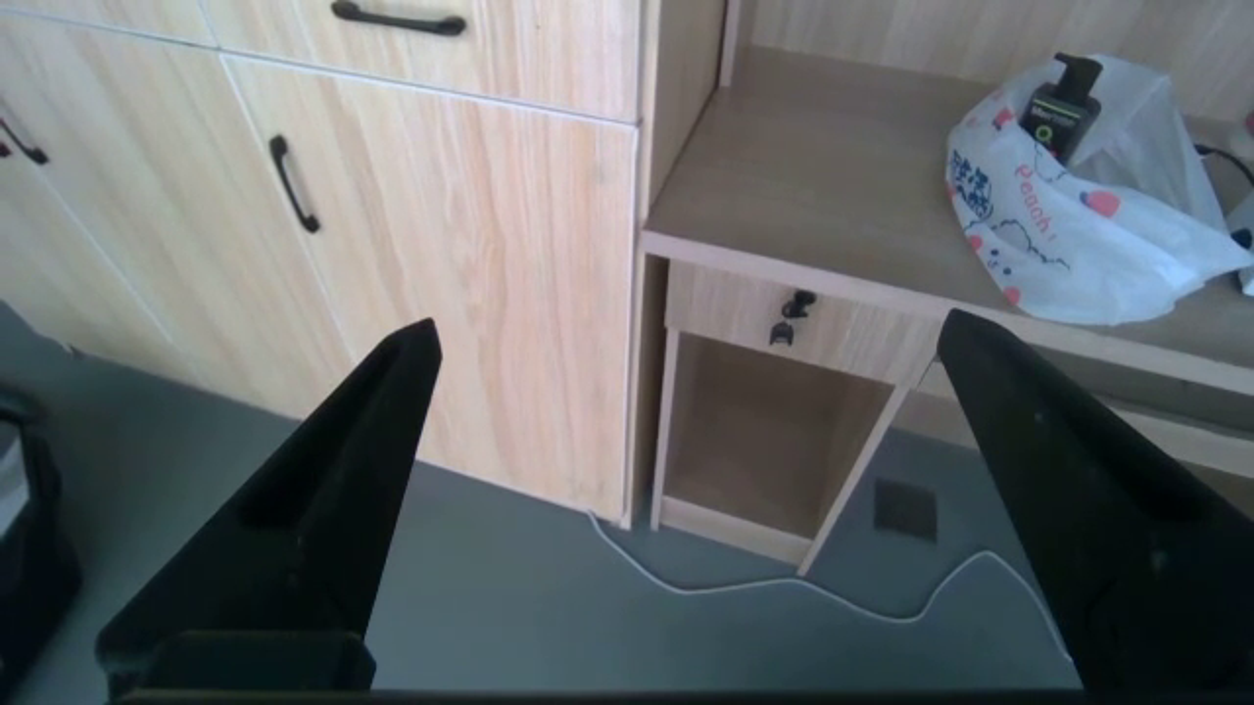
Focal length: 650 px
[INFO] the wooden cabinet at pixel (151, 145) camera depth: 0.744 meters.
